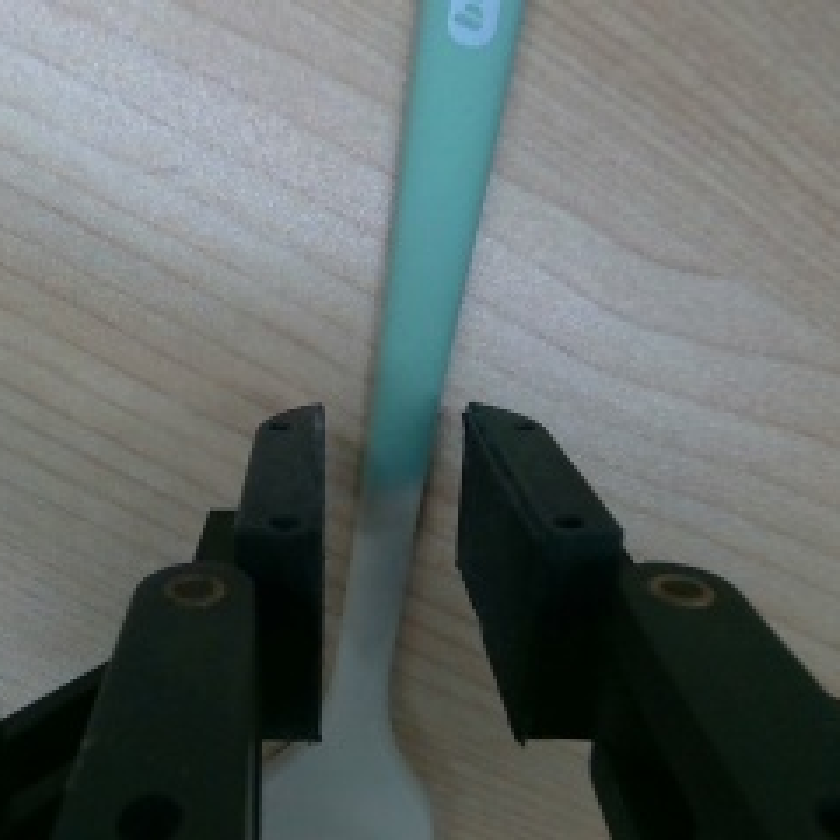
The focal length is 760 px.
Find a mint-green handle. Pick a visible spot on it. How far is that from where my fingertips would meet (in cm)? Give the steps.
Where the fingertips would meet: pixel (391, 463), depth ≈ 11.2 cm
Mint-green handle: pixel (453, 57), depth ≈ 10.9 cm
Ahead = object depth − fingertip depth = 10.9 − 11.2 = -0.3 cm
Right of the fingertips ≈ 0.9 cm
Down from the fingertips ≈ -5.9 cm
Distance = √(ahead² + right² + down²) = √((-0.3)² + 0.9² + (-5.9)²) = 6.0 cm
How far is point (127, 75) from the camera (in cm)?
11.4
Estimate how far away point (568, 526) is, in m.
0.07
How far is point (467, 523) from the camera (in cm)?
9.4
